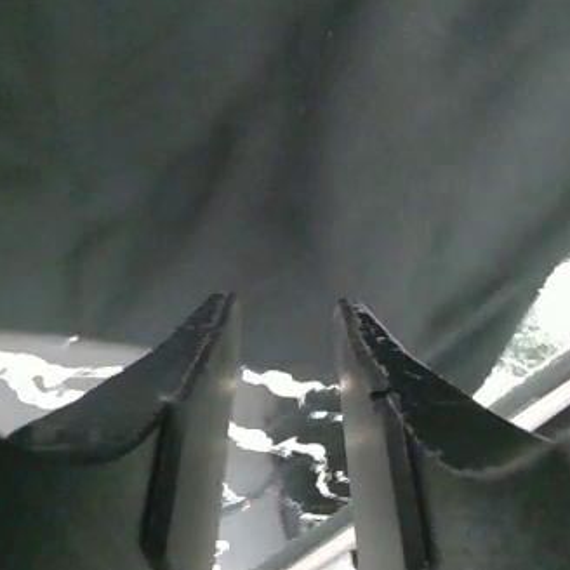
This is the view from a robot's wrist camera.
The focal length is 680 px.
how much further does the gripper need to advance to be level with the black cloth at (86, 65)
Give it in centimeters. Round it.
~6 cm

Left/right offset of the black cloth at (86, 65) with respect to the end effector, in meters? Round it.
left by 0.05 m

